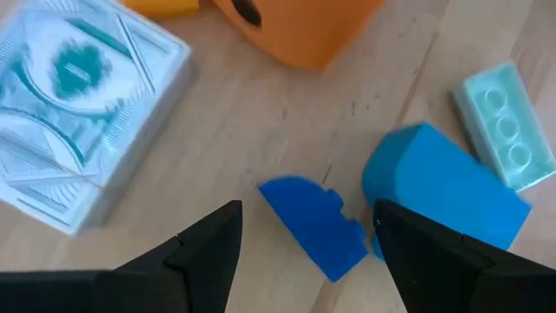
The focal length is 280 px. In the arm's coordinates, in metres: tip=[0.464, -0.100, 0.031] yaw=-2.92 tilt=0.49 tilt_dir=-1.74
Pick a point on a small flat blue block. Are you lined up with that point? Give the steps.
Small flat blue block: at (314, 223)
Going straight down, the gripper lands at: (306, 208)
Error right in the image ≈ 0.003 m
Error up in the image ≈ -0.006 m
Image right, in the arm's axes = (cos(yaw), sin(yaw)) = (cos(-2.92), sin(-2.92)) = (-0.976, -0.220)
Image up, in the arm's axes = (-sin(yaw), cos(yaw)) = (0.220, -0.976)
Move = error right · image right + error up · image up = 0.003 · (-0.976, -0.220) + (-0.006) · (0.220, -0.976) = (-0.004, 0.005) m
New position = tip + move = (0.464, -0.100) + (-0.004, 0.005) = (0.460, -0.095) m
Length of the move = √((-0.004)² + 0.005²) = 0.006 m
Lined up (within 0.02 m)? 0.006 < 0.02, so yes
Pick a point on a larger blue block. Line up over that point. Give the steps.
Larger blue block: at (443, 188)
Going straight down, the gripper lands at: (306, 208)
Error right in the image ≈ 0.059 m
Error up in the image ≈ 0.008 m
Image right, in the arm's axes = (cos(yaw), sin(yaw)) = (cos(-2.92), sin(-2.92)) = (-0.976, -0.220)
Image up, in the arm's axes = (-sin(yaw), cos(yaw)) = (0.220, -0.976)
Move = error right · image right + error up · image up = 0.059 · (-0.976, -0.220) + 0.008 · (0.220, -0.976) = (-0.056, -0.021) m
New position = tip + move = (0.464, -0.100) + (-0.056, -0.021) = (0.408, -0.121) m
Length of the move = √((-0.056)² + (-0.021)²) = 0.060 m
Lined up before moving (within 0.02 m)? 0.060 ≥ 0.02, so no
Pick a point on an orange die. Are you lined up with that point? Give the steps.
Orange die: at (299, 25)
Going straight down, the gripper lands at: (306, 208)
Error right in the image ≈ -0.005 m
Error up in the image ≈ 0.067 m
Image right, in the arm's axes = (cos(yaw), sin(yaw)) = (cos(-2.92), sin(-2.92)) = (-0.976, -0.220)
Image up, in the arm's axes = (-sin(yaw), cos(yaw)) = (0.220, -0.976)
Move = error right · image right + error up · image up = -0.005 · (-0.976, -0.220) + 0.067 · (0.220, -0.976) = (0.020, -0.064) m
New position = tip + move = (0.464, -0.100) + (0.020, -0.064) = (0.484, -0.164) m
Length of the move = √(0.020² + (-0.064)²) = 0.067 m
Lined up (within 0.02 m)? 0.067 ≥ 0.02, so no
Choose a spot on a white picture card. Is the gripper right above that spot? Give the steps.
White picture card: at (78, 113)
Going straight down, the gripper lands at: (306, 208)
Error right in the image ≈ -0.089 m
Error up in the image ≈ 0.038 m
Image right, in the arm's axes = (cos(yaw), sin(yaw)) = (cos(-2.92), sin(-2.92)) = (-0.976, -0.220)
Image up, in the arm's axes = (-sin(yaw), cos(yaw)) = (0.220, -0.976)
Move = error right · image right + error up · image up = -0.089 · (-0.976, -0.220) + 0.038 · (0.220, -0.976) = (0.095, -0.018) m
New position = tip + move = (0.464, -0.100) + (0.095, -0.018) = (0.559, -0.118) m
Length of the move = √(0.095² + (-0.018)²) = 0.097 m
Lined up (within 0.02 m)? 0.097 ≥ 0.02, so no
